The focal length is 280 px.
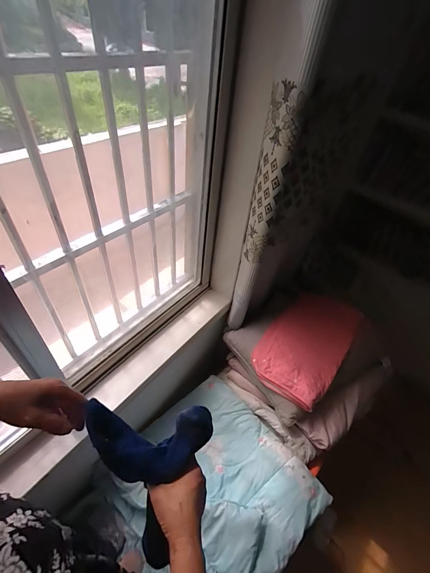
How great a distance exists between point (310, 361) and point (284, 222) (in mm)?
562

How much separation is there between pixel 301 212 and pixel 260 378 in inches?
26.67

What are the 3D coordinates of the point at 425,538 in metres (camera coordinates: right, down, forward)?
(0.992, 1.187, 1.318)

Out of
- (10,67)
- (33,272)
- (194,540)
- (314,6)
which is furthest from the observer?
(33,272)

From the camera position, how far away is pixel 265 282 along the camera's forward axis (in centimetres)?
127.3

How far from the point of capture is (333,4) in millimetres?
537

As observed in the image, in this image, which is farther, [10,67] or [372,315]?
[372,315]

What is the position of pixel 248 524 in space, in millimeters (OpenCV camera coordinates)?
(104, 742, 875)

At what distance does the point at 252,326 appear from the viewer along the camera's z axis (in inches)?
49.90

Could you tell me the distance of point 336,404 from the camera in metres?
1.140

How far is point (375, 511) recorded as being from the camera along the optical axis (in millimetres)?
1464

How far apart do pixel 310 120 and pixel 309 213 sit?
0.485 meters

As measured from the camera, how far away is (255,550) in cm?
86.9

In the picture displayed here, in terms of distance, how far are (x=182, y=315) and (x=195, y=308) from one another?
66mm

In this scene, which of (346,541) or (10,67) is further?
(346,541)

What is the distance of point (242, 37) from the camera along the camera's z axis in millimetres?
663

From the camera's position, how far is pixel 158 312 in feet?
3.717

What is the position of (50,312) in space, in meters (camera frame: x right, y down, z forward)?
(-0.452, 0.070, 0.770)

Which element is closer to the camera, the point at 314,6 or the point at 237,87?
the point at 314,6

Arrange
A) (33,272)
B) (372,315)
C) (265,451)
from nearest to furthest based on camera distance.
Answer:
(33,272), (265,451), (372,315)

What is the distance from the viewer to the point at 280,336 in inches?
46.00

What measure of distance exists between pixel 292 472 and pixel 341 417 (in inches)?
11.55

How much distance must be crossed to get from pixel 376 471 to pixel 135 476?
177.3 centimetres
